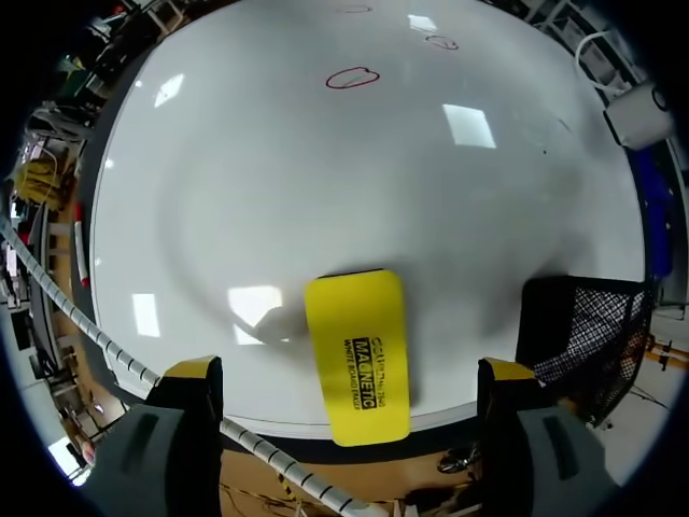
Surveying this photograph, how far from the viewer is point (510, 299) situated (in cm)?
13.4

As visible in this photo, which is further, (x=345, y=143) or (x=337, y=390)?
(x=345, y=143)

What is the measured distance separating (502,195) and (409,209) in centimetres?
7.6

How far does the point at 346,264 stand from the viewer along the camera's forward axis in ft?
0.446

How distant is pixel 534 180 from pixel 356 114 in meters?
0.153

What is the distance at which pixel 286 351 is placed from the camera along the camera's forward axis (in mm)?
137

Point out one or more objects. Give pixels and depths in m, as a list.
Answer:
- yellow eraser [362,354]: 0.110 m

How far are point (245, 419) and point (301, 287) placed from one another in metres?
0.126

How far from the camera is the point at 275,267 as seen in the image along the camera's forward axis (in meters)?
0.137

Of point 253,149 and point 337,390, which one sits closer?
point 337,390

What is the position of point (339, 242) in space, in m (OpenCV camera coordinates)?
(-0.006, -0.013, 0.136)

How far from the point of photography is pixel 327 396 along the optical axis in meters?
0.110

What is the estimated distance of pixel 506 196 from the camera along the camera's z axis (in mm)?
133

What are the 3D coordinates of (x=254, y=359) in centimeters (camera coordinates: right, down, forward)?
(-6.6, 6.6, 13.8)

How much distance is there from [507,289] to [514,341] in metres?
0.044

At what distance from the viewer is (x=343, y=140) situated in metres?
0.136

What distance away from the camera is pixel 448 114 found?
0.134 m
